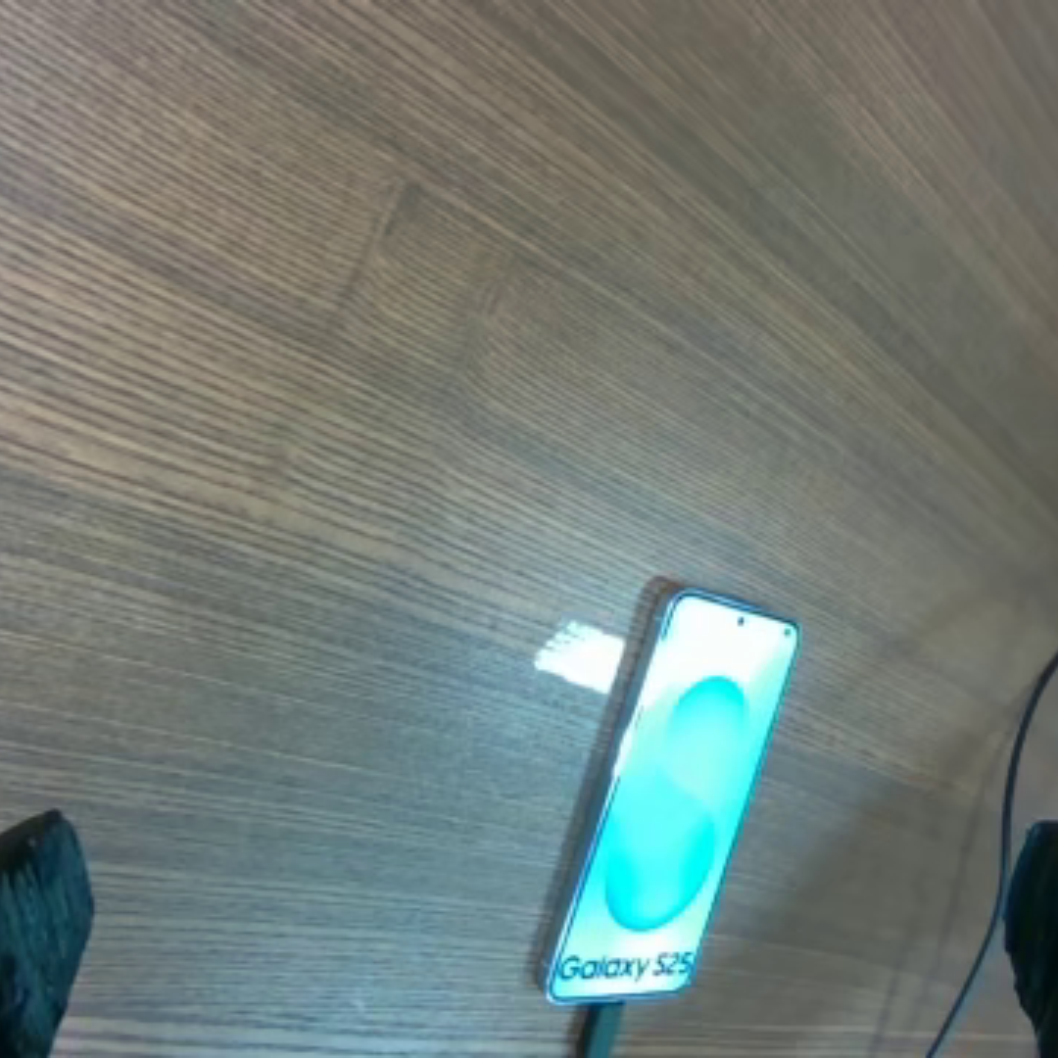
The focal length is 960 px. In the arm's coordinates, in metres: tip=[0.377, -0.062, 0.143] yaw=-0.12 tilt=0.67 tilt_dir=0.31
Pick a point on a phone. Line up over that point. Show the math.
Phone: at (715, 671)
Going straight down, the gripper lands at: (157, 565)
Error right in the picture ≈ 0.178 m
Error up in the picture ≈ -0.059 m
Picture right, in the arm's axes = (cos(yaw), sin(yaw)) = (cos(-0.12), sin(-0.12)) = (0.993, -0.120)
Picture up, in the arm's axes = (-sin(yaw), cos(yaw)) = (0.120, 0.993)
Move = error right × picture right + error up × picture up = 0.178 × (0.993, -0.120) + (-0.059) × (0.120, 0.993) = (0.170, -0.080) m
New position = tip + move = (0.377, -0.062) + (0.170, -0.080) = (0.547, -0.142) m
Length of the move = √(0.170² + (-0.080)²) = 0.188 m
Lined up to begin with (within 0.02 m)? 0.188 ≥ 0.02, so no
